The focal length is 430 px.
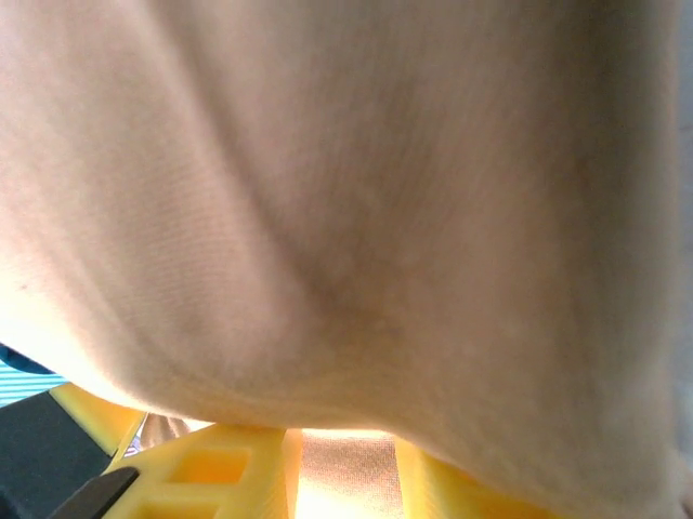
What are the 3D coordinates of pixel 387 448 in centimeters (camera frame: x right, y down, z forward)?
(1.3, 5.2, 11.9)

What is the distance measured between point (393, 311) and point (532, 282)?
0.067 ft

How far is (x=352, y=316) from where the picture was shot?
67 millimetres

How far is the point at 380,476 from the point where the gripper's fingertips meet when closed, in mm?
42

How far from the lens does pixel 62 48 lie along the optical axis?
6.3 centimetres

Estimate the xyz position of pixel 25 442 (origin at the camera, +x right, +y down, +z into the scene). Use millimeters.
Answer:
(-119, 69, 159)

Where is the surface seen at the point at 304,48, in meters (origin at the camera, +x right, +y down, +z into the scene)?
(-0.005, -0.029, 0.057)

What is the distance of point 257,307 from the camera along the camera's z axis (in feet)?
0.222

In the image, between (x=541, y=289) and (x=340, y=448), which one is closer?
(x=541, y=289)

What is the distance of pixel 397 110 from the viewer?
0.058 m

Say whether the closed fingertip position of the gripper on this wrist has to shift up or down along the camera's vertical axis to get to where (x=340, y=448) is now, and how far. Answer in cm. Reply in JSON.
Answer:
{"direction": "down", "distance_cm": 2.0}

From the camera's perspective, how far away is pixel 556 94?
49 millimetres

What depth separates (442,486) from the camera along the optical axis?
5.8 centimetres

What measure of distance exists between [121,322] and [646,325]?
0.082 m

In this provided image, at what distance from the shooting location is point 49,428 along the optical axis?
0.534 feet

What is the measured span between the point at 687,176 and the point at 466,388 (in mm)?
40

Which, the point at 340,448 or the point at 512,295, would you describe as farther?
the point at 340,448

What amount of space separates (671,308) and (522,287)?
0.019 m

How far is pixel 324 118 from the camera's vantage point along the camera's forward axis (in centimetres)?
5.9

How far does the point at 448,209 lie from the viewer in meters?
0.061

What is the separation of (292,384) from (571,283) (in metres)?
0.045

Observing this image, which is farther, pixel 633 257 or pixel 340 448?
pixel 340 448

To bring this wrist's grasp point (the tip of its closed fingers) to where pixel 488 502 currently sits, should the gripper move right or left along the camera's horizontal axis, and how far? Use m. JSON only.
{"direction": "right", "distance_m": 0.018}

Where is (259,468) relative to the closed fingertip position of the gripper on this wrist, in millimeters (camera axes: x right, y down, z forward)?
(-14, -4, -29)

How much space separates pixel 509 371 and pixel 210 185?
0.174ft
